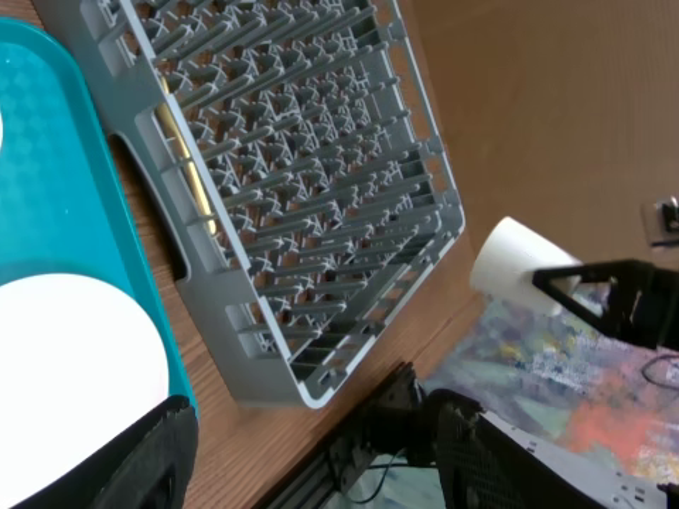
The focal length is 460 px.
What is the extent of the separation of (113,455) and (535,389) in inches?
45.33

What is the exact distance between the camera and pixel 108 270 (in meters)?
0.403

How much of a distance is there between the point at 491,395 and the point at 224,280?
90.8cm

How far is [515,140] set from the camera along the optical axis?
0.962m

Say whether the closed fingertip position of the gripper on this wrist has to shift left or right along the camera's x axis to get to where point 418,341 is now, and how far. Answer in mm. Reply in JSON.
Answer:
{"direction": "right", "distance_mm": 143}

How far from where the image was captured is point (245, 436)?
0.501 meters

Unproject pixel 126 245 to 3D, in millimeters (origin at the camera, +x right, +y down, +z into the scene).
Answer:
(-196, -8, 413)

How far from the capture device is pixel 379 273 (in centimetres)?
69.0

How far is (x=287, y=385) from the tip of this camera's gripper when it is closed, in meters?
0.362

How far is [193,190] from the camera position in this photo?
15.78 inches

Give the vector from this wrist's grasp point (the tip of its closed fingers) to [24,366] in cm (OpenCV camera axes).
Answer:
(-23.8, 5.3, 24.5)

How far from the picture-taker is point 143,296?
0.422m

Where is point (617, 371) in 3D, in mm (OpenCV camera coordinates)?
(580, 244, 981)

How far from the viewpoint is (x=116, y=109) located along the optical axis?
39.5 cm

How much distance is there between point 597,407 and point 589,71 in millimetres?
697

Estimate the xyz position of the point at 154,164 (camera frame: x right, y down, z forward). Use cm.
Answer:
(-16.6, -8.1, 40.4)

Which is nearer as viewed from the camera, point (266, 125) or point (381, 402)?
point (266, 125)

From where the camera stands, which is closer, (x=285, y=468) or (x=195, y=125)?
(x=195, y=125)

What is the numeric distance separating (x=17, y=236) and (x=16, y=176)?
0.049m

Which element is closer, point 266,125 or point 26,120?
point 26,120

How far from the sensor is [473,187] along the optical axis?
3.401 ft

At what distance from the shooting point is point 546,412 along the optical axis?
1.067m

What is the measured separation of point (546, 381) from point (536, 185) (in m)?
0.442

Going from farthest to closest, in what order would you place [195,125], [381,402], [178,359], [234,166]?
[381,402] > [234,166] > [195,125] > [178,359]

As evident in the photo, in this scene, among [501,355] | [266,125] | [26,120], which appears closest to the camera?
[26,120]

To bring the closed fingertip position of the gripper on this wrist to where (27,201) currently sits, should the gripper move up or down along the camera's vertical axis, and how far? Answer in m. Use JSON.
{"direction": "up", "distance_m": 0.077}

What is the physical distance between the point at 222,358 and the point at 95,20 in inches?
12.93
